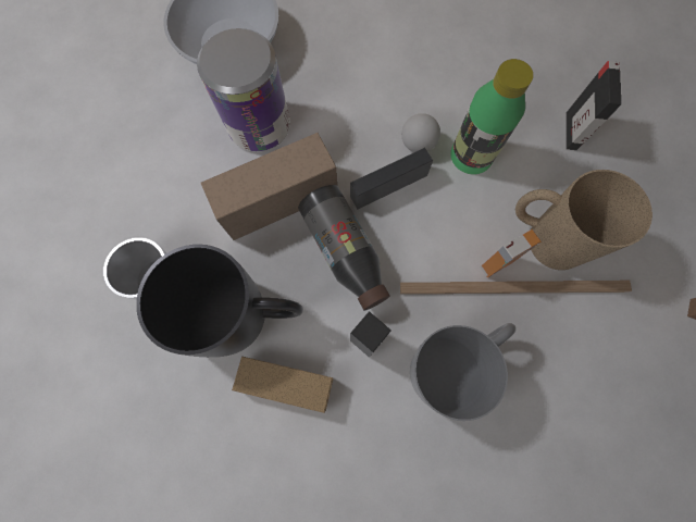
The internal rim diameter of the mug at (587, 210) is 7.0 centimeters.
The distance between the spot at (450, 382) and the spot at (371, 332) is 11.4 centimeters.
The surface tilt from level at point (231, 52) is 0°.
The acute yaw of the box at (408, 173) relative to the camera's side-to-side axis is 27°.
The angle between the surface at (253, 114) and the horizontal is 90°.
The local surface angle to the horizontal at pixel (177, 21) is 58°.
